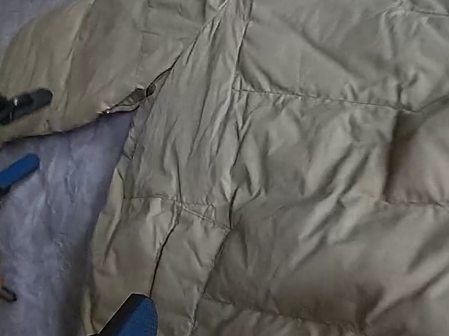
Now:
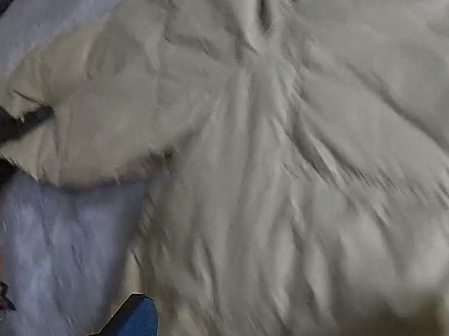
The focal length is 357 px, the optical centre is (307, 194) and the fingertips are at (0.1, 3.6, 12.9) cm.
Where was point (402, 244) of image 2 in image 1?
[312, 133]
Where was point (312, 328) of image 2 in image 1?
[247, 200]
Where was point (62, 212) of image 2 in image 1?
[58, 153]
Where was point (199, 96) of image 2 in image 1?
[174, 45]
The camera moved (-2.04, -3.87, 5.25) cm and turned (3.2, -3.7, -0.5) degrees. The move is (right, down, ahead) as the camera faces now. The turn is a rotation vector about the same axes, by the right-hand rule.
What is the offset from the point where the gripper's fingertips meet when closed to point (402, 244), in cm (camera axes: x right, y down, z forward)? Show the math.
Match in image 1: (312, 133)
Lens distortion: small
Corrected for the turn = (312, 133) rotated by (-3.2, 3.7, 0.5) degrees = (335, 153)
Parallax in y = 153 − 244 = -91 px
Pixels from centre = 153 − 194 = -41 px
Depth = (focal length × move down − pixels from centre × move ahead) / parallax = (357 × (-3.87) − (-41) × 5.25) / (-91) = (-1381.59 − (-215.25)) / (-91) = -1166.34 / (-91) = 12.8 cm
Right of the camera = (x − centre x) × depth / focal length = (402 − 307) × 12.8 / 357 = 3.4 cm
Down from the camera = (y − centre y) × depth / focal length = (244 − 194) × 12.8 / 357 = 1.8 cm
Offset = (right, down, depth) − fingertips = (3.4, 1.8, 12.8) − (0.1, 3.6, 12.9) = (3.3, -1.8, -0.1) cm
If I closed now, would that point be between the fingertips? no
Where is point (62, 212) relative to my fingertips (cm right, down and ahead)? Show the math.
Match in image 1: (58, 153)
Lens distortion: too large to triangulate
Depth ≈ 22.5 cm
Right of the camera ≈ -18.6 cm
Down from the camera ≈ 1.4 cm
Offset = (right, down, depth) − fingertips = (-18.6, 1.4, 22.5) − (0.1, 3.6, 12.9) = (-18.7, -2.2, 9.6) cm
If I closed now, would that point be between the fingertips? no
